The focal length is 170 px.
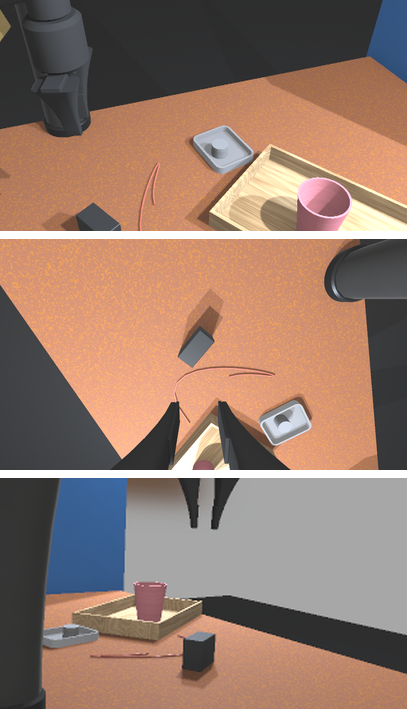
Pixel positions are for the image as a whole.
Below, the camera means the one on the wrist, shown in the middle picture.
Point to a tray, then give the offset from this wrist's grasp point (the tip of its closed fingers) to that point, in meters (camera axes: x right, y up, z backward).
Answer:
[292,415], offset (0.208, -0.098, -0.263)

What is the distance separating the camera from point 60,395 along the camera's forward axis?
1.288 metres

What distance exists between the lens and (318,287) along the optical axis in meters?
0.307

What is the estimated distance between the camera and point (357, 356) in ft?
1.150

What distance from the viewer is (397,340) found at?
49.01 inches

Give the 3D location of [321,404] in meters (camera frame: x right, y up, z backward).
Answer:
(0.267, -0.111, -0.382)

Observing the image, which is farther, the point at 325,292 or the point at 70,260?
the point at 325,292

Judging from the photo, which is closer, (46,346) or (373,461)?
(46,346)

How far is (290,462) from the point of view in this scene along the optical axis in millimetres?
432

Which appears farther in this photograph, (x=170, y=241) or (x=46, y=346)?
(x=46, y=346)

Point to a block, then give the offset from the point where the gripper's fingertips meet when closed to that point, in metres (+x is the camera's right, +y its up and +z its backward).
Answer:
(196, 347), offset (-0.009, 0.054, -0.161)

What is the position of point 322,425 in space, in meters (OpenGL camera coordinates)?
(0.282, -0.168, -0.400)

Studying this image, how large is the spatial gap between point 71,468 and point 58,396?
2.381 feet

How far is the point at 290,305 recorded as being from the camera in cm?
31.5

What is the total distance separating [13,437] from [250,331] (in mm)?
2089

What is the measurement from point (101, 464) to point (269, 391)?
178.1cm

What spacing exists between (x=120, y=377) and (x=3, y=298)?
138.1 centimetres

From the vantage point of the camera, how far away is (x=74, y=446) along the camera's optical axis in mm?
1433

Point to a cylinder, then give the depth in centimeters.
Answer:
(283, 423), 36.2 centimeters

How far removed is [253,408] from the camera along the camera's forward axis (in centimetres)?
37.9
